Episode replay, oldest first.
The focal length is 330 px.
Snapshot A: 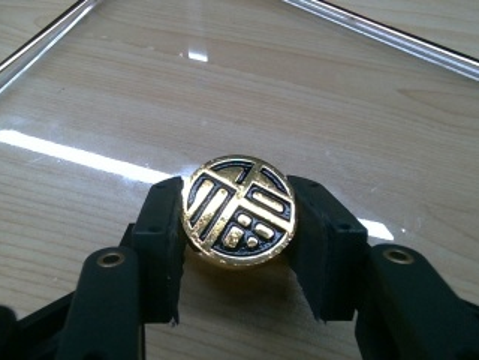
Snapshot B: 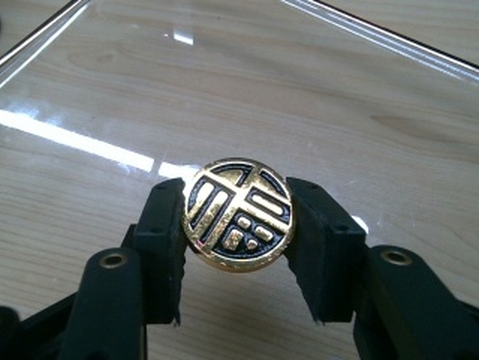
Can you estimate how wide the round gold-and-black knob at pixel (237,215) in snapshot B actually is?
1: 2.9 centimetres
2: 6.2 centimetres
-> 1: 2.9 centimetres
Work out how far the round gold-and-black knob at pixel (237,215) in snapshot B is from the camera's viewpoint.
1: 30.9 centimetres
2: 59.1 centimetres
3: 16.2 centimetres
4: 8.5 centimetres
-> 4: 8.5 centimetres
